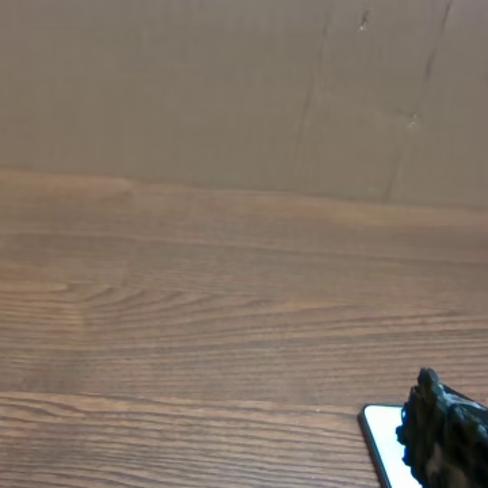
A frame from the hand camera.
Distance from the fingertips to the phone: 9.9 inches.
